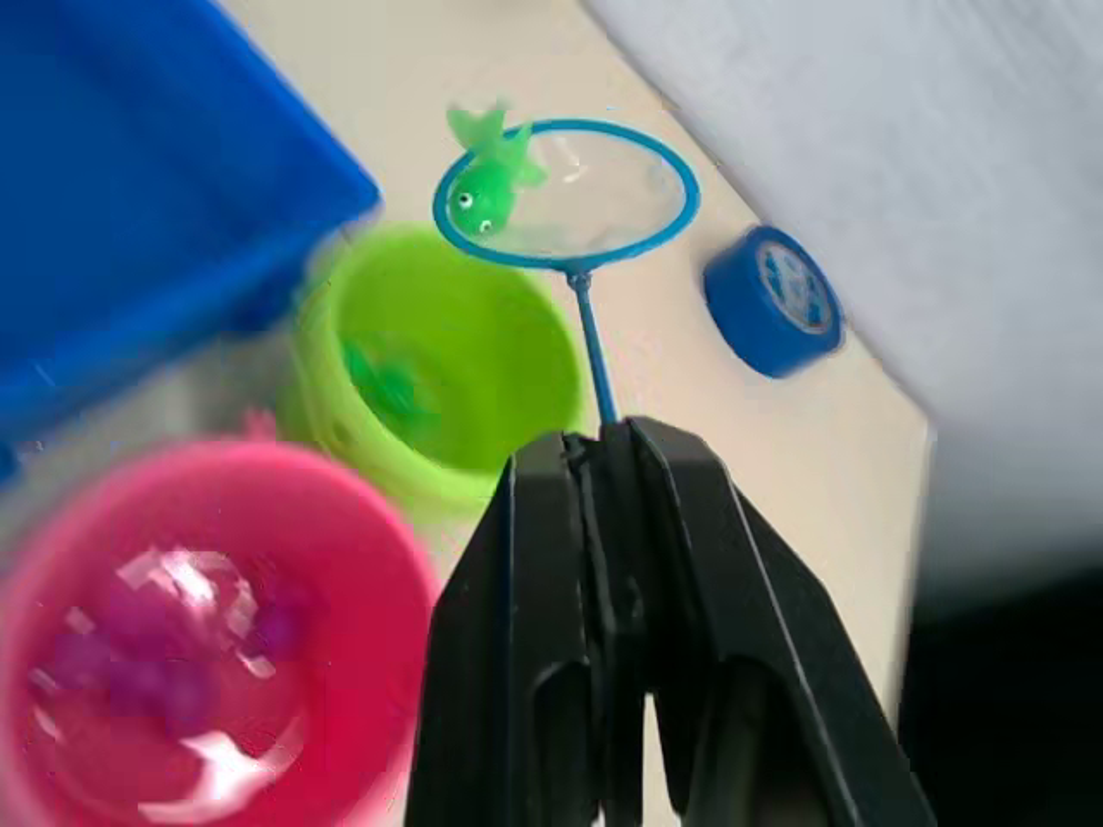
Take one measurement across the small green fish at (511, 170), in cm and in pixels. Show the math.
True span: about 2.3 cm
Opposite edges: (464, 170), (542, 170)
Span in the image = 542 - 464 = 78 px
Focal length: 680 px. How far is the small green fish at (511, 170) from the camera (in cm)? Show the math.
Depth = focal length * true span / span in the image = 680 * 2.3 / 78 = 20.1 cm
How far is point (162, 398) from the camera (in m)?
0.259
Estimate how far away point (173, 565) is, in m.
0.226
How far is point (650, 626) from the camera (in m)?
0.064
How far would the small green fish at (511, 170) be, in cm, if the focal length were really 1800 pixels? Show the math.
Depth = focal length * true span / span in the image = 1800 * 2.3 / 78 = 53.1 cm
